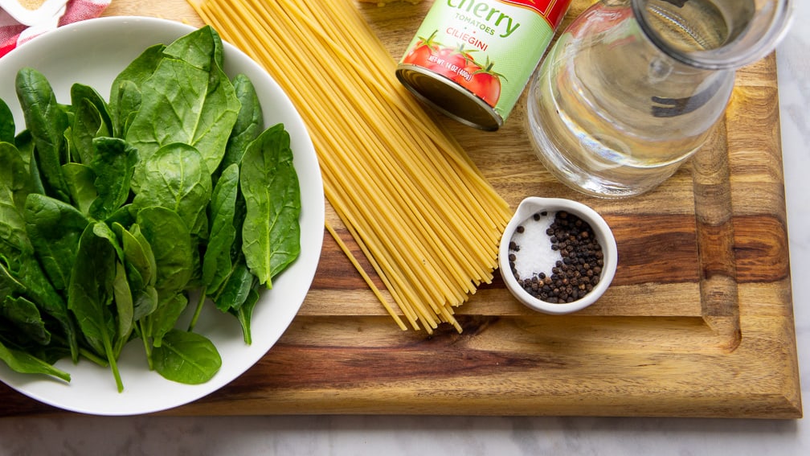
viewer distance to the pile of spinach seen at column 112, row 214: 19.5 inches
